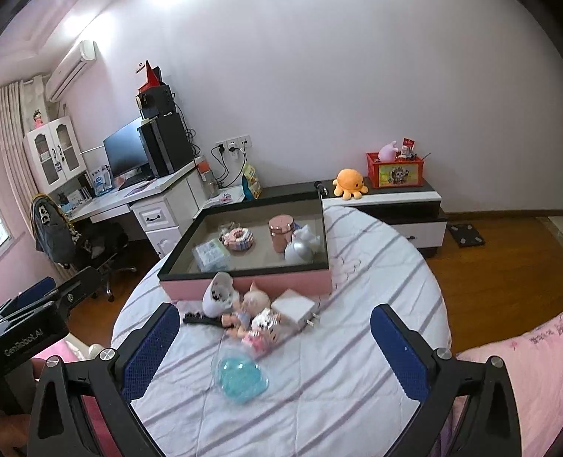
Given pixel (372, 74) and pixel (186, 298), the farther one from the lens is pixel (372, 74).
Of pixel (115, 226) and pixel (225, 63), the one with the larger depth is pixel (115, 226).
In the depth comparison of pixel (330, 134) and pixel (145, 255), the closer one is pixel (330, 134).
